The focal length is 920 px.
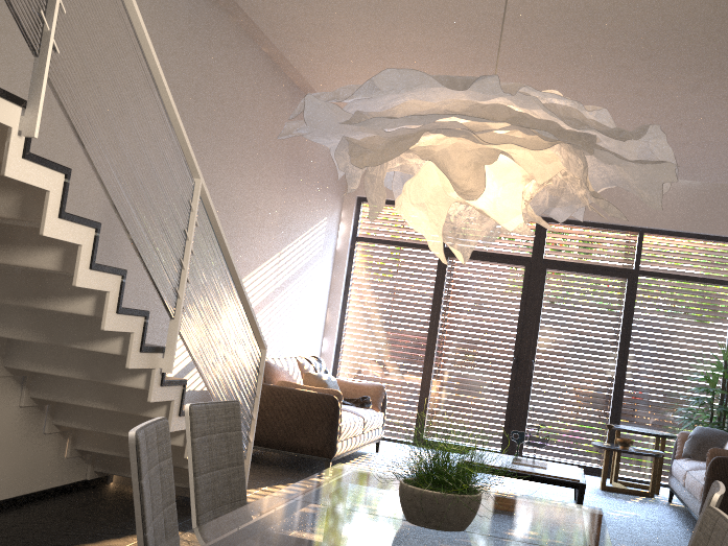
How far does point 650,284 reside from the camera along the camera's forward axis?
10.7 metres

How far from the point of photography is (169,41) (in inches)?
248

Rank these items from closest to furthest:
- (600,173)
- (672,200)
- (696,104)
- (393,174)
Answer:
(600,173), (393,174), (696,104), (672,200)

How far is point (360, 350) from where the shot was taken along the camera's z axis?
1135 centimetres

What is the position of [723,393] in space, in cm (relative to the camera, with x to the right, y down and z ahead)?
(365, 122, 936)

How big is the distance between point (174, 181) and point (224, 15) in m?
3.12

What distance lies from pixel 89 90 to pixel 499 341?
26.4 ft

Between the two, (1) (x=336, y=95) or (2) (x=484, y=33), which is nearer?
(1) (x=336, y=95)

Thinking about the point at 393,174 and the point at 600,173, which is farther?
the point at 393,174

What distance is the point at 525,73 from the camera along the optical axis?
7.24 metres

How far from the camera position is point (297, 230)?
31.7 ft

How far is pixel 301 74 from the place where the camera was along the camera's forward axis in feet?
26.9

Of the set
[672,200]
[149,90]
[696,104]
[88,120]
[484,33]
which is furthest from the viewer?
[672,200]

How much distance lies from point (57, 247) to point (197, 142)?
3.22 meters

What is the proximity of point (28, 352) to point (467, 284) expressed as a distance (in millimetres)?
7021

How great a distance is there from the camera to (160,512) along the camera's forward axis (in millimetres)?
2384

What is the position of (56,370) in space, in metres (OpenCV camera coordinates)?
(-1.58, 0.50, 4.77)

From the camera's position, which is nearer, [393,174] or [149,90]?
[393,174]

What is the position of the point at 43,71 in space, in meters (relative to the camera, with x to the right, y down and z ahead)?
(-1.12, -0.71, 3.26)

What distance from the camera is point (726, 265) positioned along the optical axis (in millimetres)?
10559

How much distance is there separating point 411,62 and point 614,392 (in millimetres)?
5104

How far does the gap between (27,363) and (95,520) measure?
38.4 inches

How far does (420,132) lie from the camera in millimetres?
2319
